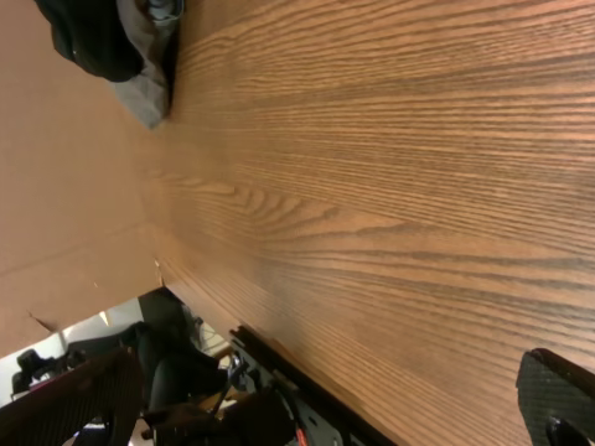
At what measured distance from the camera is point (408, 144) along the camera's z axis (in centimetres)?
24.6

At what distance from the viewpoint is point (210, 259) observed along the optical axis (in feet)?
2.005

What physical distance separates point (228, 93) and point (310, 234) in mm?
178

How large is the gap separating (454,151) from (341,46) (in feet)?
0.368

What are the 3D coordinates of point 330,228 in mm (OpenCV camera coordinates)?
(28, 5, 337)

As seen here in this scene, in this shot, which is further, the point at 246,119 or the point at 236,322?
the point at 236,322

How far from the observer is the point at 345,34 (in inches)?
10.50

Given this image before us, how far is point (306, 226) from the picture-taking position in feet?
1.207

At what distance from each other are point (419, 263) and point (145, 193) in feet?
2.253

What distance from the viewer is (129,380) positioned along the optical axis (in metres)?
0.092

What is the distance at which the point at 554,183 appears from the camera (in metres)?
0.179

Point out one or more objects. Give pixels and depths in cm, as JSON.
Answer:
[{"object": "cardboard wall", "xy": [37, 186], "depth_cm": 76.8}]

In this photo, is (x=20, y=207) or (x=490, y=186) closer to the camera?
(x=490, y=186)

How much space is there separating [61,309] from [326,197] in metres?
0.729

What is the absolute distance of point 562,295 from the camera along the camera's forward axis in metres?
0.189

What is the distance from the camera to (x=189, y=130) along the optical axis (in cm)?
54.6

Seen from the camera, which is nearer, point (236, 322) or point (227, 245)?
point (227, 245)

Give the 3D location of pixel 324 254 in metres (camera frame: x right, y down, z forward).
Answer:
(0.024, 0.028, 0.357)
